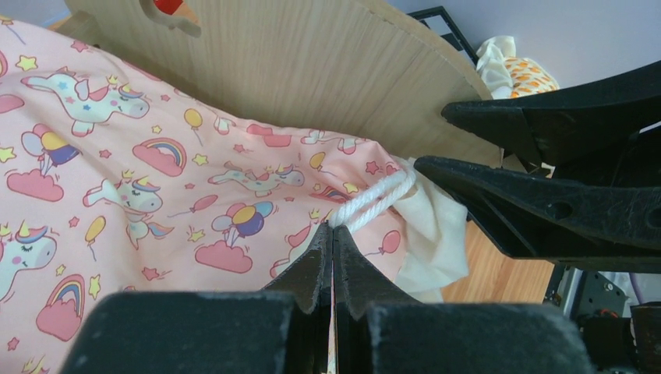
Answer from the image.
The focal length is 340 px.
[request] So how much further back is the spot at pixel (183, 274) than the spot at pixel (270, 344), then? Use inches.
[reply] approximately 6.3 inches
[request] I'd like the distance from the camera to the spot at pixel (166, 133). Use inches.
[reply] approximately 9.9 inches
[request] Does the spot at pixel (509, 37) lie beyond 10 inches of the camera?
[reply] yep
[request] What's the distance to the spot at pixel (452, 75) from the camera position? Use inches.
[reply] approximately 7.5 inches
[request] Say the depth of the spot at pixel (42, 226). Use inches.
[reply] approximately 7.5 inches
[request] What's the camera depth reading for the spot at pixel (86, 42)? Use inches.
[reply] approximately 11.4 inches
[request] Based on this photo, what's the distance between the spot at pixel (270, 344) and the spot at pixel (452, 75)? Use inches.
[reply] approximately 7.6 inches
[request] In the actual world, the spot at pixel (166, 133) is how far from the spot at pixel (42, 226)? Use inches.
[reply] approximately 3.8 inches
